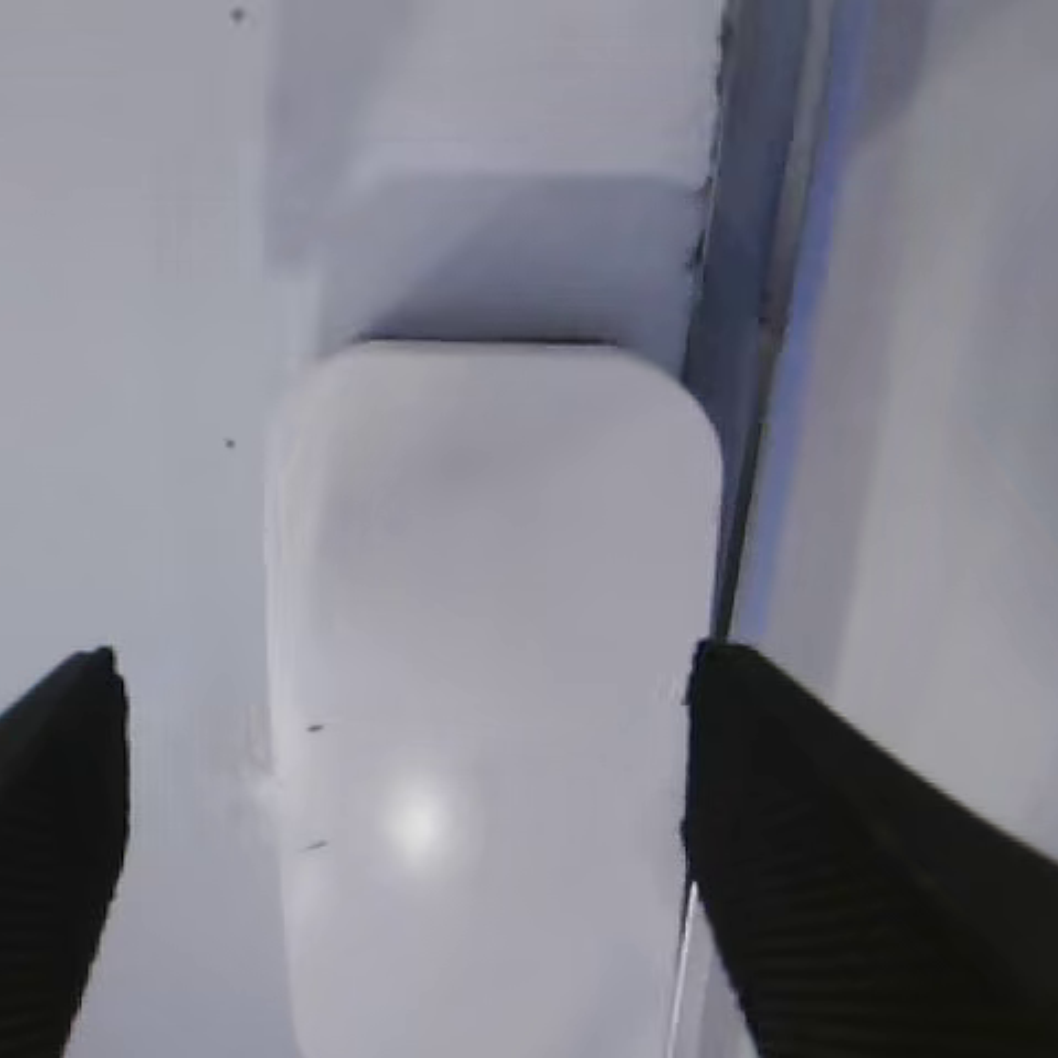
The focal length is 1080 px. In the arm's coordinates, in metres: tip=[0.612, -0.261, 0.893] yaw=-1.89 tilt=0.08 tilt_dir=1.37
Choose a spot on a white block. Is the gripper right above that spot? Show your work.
White block: at (490, 684)
Where the gripper would land: (417, 558)
Offset right in the image ≈ 0.011 m
Offset up in the image ≈ -0.021 m
Image right, in the arm's axes = (cos(yaw), sin(yaw)) = (cos(-1.89), sin(-1.89)) = (-0.314, -0.949)
Image up, in the arm's axes = (-sin(yaw), cos(yaw)) = (0.949, -0.314)
Move = offset right * image right + offset up * image up = 0.011 * (-0.314, -0.949) + (-0.021) * (0.949, -0.314) = (-0.023, -0.004) m
New position = tip + move = (0.612, -0.261) + (-0.023, -0.004) = (0.589, -0.265) m
Distance to move = sqrt((-0.023)^2 + (-0.004)^2) = 0.023 m
Lined up (within 0.02 m)? 0.023 >= 0.02, so no
